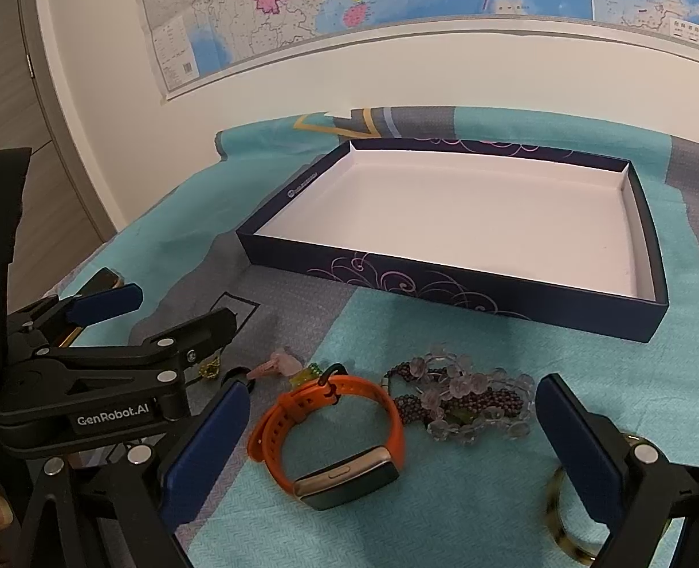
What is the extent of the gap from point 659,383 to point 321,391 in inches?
6.92

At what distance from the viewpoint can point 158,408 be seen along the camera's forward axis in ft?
0.336

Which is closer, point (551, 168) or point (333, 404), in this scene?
point (333, 404)

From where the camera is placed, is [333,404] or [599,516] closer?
[599,516]

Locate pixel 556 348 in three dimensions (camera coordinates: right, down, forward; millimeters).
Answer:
(108, 34, 160)

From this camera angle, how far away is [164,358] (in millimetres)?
118

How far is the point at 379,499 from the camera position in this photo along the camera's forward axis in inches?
5.14

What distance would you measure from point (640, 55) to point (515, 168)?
0.660 feet

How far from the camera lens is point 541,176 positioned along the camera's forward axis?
0.277 meters

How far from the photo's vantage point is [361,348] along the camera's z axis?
7.74 inches

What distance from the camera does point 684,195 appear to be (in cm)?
20.6

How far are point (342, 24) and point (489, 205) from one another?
31.2 cm

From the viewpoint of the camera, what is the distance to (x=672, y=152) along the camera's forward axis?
22.9cm

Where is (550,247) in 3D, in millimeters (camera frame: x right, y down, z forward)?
(138, -26, 214)

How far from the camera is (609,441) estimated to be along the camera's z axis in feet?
0.205

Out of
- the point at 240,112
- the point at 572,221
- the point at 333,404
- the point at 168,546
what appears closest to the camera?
the point at 168,546

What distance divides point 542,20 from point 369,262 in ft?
1.039

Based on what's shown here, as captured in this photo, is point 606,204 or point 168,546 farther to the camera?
point 606,204

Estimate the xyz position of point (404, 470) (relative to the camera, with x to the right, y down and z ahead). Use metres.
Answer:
(0.022, 0.082, 0.138)

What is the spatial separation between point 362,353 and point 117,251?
38.4 centimetres

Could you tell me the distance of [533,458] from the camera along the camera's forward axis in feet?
0.404

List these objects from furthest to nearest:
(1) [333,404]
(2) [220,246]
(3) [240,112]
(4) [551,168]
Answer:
1. (3) [240,112]
2. (2) [220,246]
3. (4) [551,168]
4. (1) [333,404]

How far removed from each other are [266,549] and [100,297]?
0.172 m
